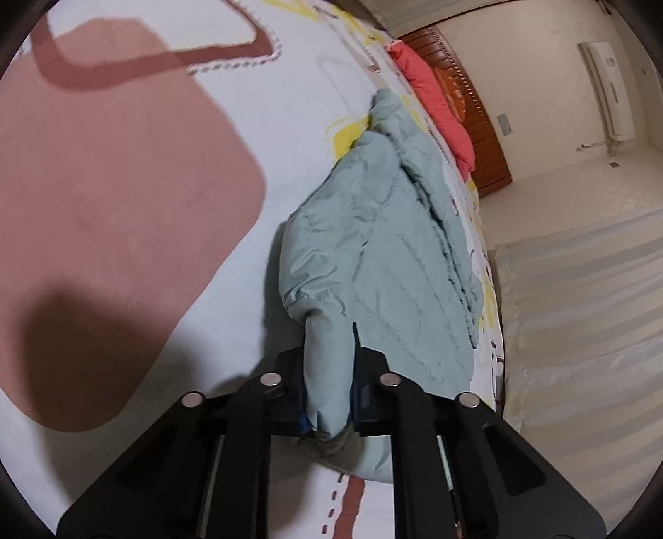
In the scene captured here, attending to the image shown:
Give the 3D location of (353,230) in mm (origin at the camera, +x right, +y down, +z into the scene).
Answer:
(15, -27, 175)

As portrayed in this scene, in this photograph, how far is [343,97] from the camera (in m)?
0.26

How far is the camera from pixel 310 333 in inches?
3.73

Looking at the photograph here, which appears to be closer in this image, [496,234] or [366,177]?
[366,177]

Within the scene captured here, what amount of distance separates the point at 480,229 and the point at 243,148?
1.48 meters

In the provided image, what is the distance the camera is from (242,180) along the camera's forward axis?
12.5cm

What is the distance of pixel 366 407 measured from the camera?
7.0cm

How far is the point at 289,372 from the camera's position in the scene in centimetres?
8.5

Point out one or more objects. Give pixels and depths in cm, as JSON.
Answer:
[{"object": "wooden headboard", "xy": [472, 120], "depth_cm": 141.1}, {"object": "bed", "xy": [145, 187], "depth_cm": 8.3}]

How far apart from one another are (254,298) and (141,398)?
2.71 inches

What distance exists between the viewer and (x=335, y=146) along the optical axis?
8.24 inches

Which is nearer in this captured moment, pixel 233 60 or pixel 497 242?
pixel 233 60

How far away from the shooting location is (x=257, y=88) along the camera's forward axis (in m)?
0.15

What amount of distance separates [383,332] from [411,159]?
0.741ft

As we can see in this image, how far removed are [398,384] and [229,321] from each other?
73 millimetres

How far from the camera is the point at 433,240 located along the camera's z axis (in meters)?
0.31

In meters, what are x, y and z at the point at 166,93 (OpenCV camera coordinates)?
(-0.089, -0.095, 0.091)

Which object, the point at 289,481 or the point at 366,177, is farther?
the point at 366,177
